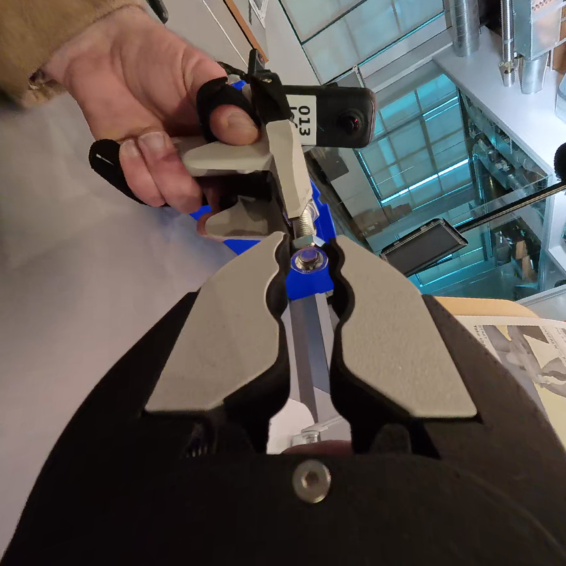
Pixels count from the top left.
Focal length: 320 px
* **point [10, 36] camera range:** 18cm
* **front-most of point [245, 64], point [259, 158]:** Point [259, 158]
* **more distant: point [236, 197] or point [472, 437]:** Point [236, 197]
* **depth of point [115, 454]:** 6cm
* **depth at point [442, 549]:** 4cm
